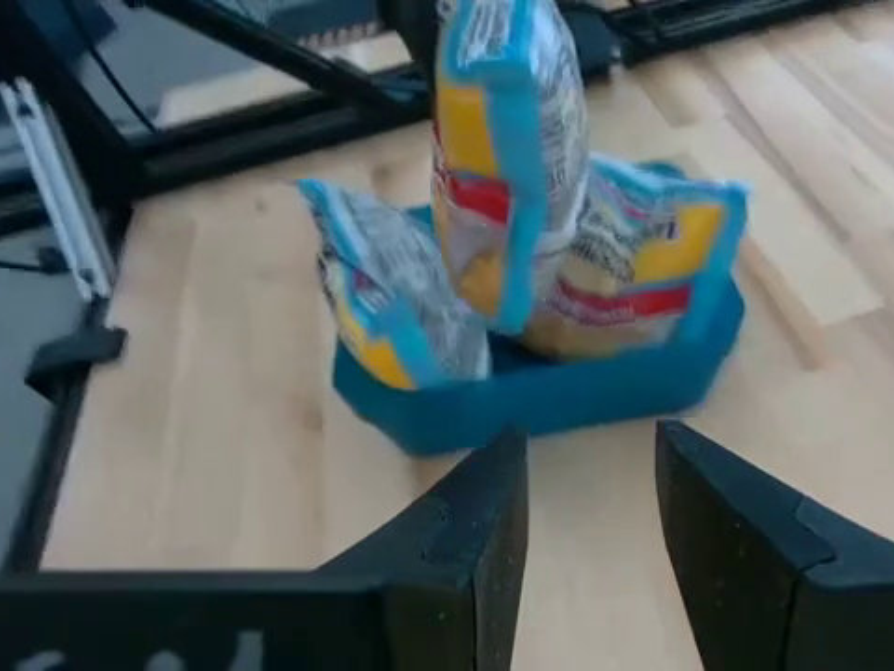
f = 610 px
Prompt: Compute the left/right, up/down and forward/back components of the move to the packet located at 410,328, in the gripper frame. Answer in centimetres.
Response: 6.5 to the left / 2.9 down / 14.5 forward

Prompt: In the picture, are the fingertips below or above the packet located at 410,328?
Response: below

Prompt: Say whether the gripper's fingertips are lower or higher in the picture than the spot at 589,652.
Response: higher

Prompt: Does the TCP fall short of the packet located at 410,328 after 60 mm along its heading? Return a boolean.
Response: true

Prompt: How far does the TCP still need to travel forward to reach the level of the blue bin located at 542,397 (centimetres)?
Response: 16.1

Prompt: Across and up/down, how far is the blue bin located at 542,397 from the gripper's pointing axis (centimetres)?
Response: 0.9 to the left / 7.0 down

